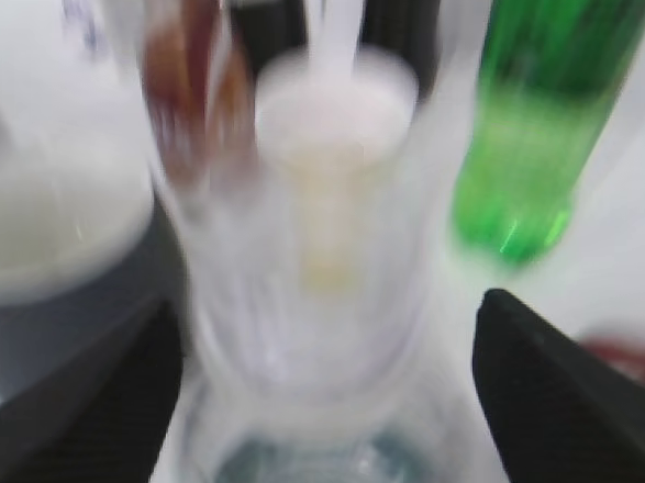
- estimated depth of pixel (332, 269): 31.3 cm
- the bottle at pixel (312, 256) → pixel (255, 385) length: 8.7 cm
- nearer to lens (pixel (640, 447) / the bottle at pixel (312, 256)): Pixel (640, 447)
